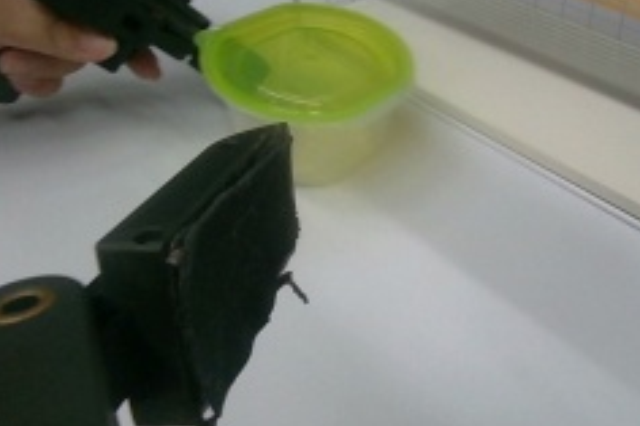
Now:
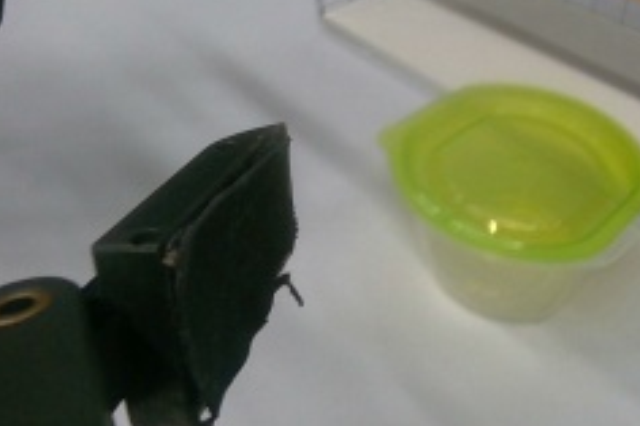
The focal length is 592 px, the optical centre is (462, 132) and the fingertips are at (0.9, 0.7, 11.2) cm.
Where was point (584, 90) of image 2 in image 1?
[554, 89]
